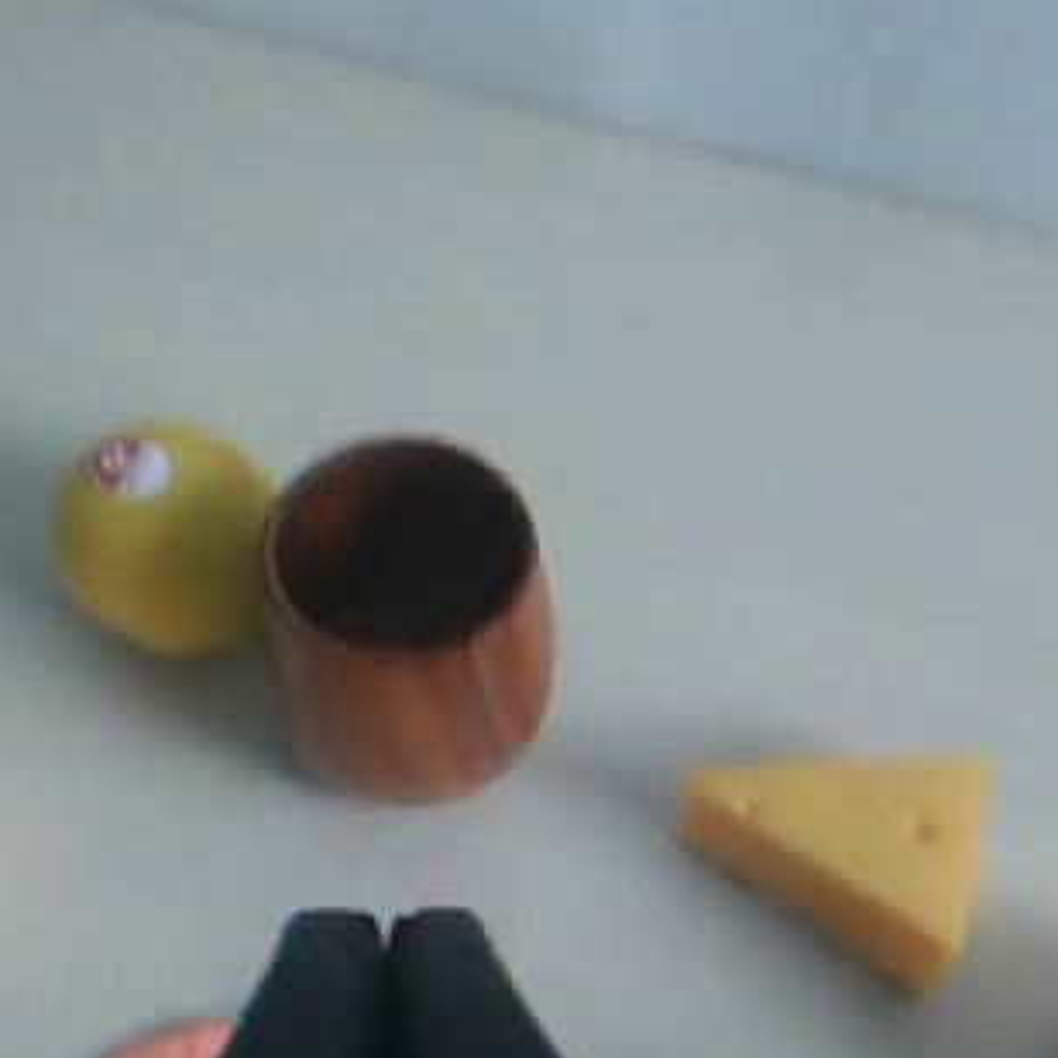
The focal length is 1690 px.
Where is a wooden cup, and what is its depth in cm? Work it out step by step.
Position in the image: (400, 561)
Edges: (375, 442), (447, 799)
Apparent size = √((447 - 375)² + (799 - 442)²) = 364 px
Physical size ≈ 9.0 cm
Depth = focal length · physical size / apparent size = 1690 · 9.0 / 364 = 41.8 cm
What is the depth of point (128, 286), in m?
0.557
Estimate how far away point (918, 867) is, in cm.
38.9
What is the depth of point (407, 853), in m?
0.436
